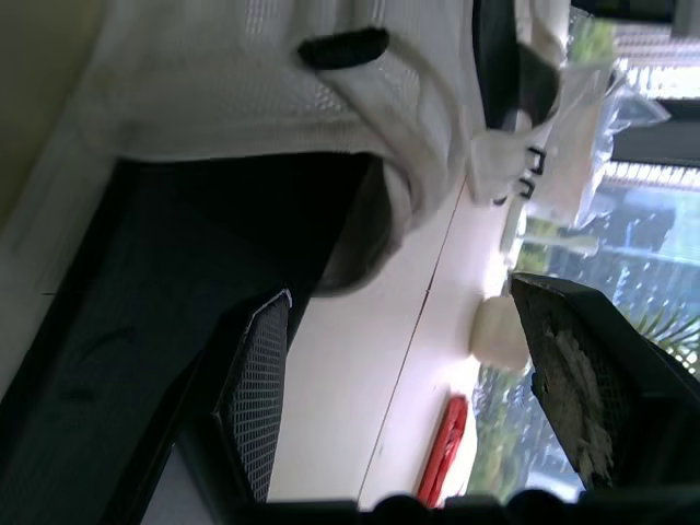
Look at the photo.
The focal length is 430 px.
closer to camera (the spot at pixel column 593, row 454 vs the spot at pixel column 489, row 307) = the spot at pixel column 593, row 454
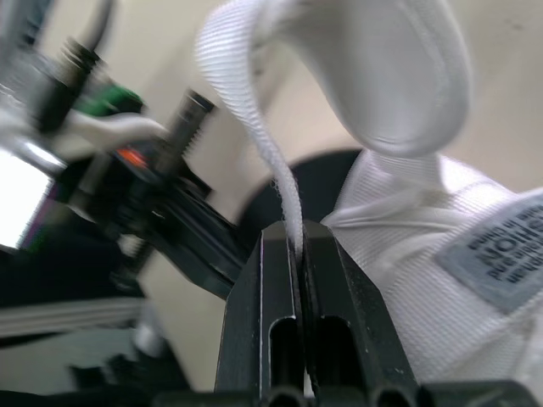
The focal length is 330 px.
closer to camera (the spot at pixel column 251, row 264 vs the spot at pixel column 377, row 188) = the spot at pixel column 251, row 264
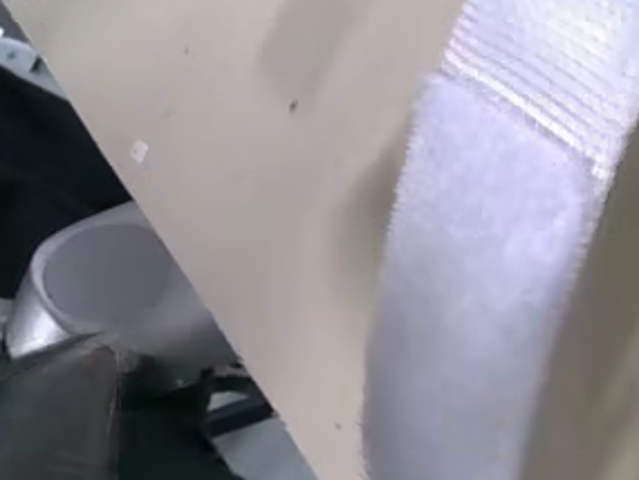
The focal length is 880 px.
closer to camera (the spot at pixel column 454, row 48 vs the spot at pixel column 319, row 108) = the spot at pixel column 454, row 48
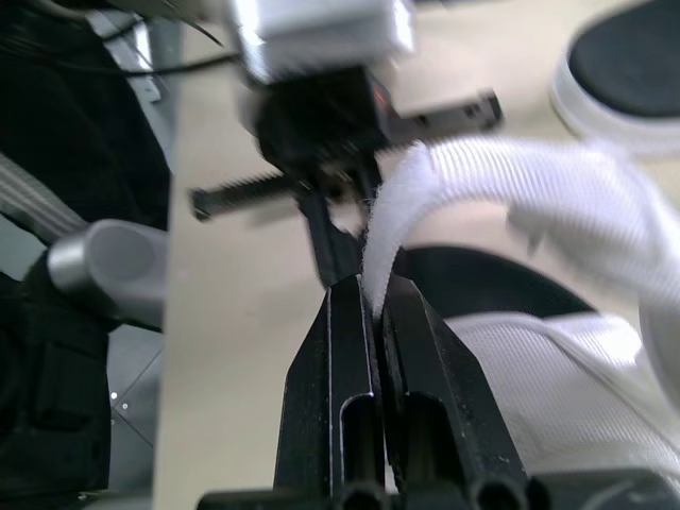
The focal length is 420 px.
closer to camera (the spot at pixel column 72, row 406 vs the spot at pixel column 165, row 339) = the spot at pixel column 165, row 339
